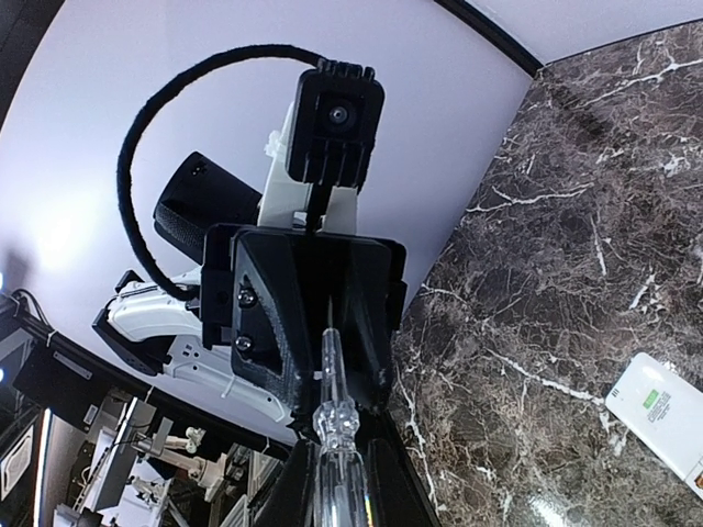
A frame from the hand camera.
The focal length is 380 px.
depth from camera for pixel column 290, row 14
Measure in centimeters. I'd say 59.5 cm.
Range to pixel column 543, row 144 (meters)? 0.517 m from the camera.
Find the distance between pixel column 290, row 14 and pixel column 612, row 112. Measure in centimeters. Best guess: 56.8 cm.
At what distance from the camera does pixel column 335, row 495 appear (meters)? Roughly 0.071 m.
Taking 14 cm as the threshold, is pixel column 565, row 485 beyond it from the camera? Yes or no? Yes
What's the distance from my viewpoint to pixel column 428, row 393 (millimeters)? Around 499 mm.
